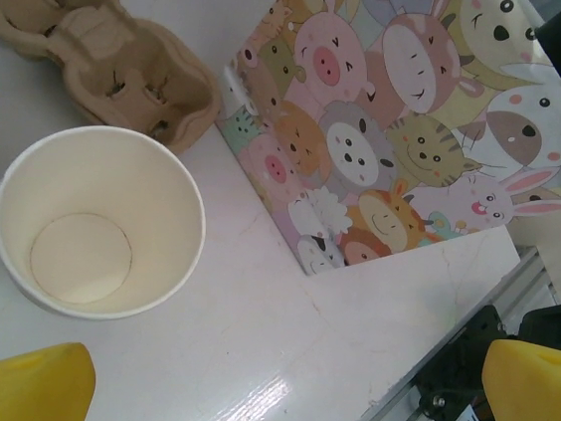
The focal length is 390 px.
**Keeping the bag @ (390, 126) where it is, which way must the cup carrier @ (92, 58) be moved to reach it, right or left?**
Right.

**Looking at the picture, is the lidless cup @ (96, 222) to the right or to the left of the fingertips?**
Left.

**If the gripper has to get away from the cup carrier @ (92, 58), which way should it move vertically in the image, down or up?**
Down.

